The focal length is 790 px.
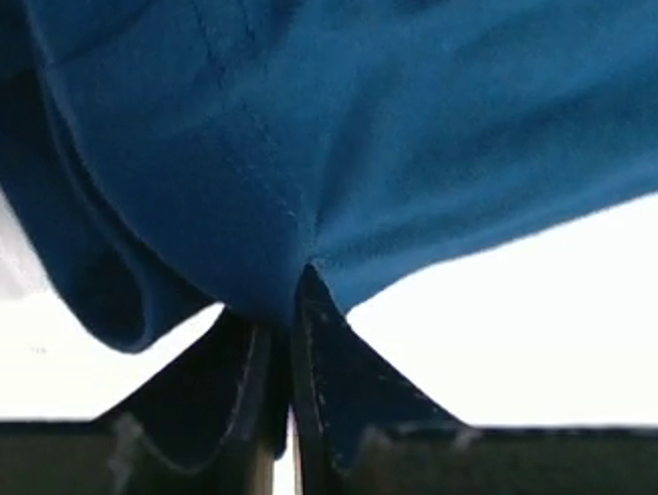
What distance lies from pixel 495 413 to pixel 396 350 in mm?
72

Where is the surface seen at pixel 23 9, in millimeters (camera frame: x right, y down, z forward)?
(-45, -35, 113)

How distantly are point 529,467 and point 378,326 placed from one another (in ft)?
0.559

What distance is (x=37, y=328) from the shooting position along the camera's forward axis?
16.0cm

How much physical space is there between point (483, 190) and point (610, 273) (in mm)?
76

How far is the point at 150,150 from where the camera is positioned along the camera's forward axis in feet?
0.434

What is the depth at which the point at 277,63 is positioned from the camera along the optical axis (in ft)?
0.440

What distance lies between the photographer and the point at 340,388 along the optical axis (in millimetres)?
90

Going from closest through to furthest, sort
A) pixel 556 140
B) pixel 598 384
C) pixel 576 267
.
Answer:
pixel 556 140 < pixel 576 267 < pixel 598 384

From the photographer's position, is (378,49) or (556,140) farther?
(556,140)

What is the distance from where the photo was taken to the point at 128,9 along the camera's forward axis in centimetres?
12.0

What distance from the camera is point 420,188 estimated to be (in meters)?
0.161

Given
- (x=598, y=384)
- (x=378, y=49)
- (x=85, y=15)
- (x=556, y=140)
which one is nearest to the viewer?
(x=85, y=15)

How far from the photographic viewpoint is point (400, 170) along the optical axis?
15.7 cm

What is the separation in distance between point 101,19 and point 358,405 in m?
0.072

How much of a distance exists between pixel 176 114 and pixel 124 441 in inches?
4.03

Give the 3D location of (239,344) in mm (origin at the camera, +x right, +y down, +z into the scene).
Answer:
(-12, 12, 104)

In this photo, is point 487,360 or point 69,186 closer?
point 69,186

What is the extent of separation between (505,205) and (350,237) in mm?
36

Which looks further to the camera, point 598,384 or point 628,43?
point 598,384

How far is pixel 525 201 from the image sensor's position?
0.174 meters

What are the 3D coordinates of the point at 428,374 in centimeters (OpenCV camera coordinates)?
(2.8, 3.6, 23.4)

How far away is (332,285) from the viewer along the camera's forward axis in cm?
17.4
